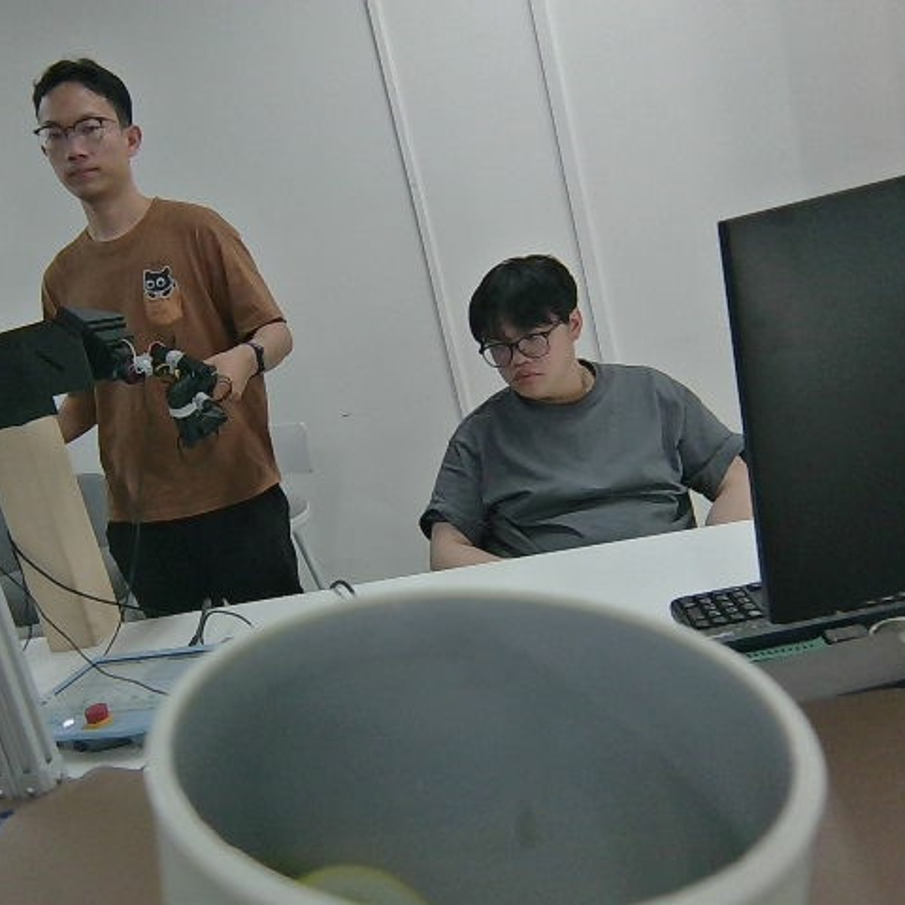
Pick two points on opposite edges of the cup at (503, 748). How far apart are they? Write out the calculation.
True size: about 9.1 cm
Edges: (149, 748), (819, 748)
Size in the image = 819 - 149 = 670 px
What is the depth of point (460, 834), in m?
0.155
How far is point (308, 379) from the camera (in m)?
2.662
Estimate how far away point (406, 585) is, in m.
1.391
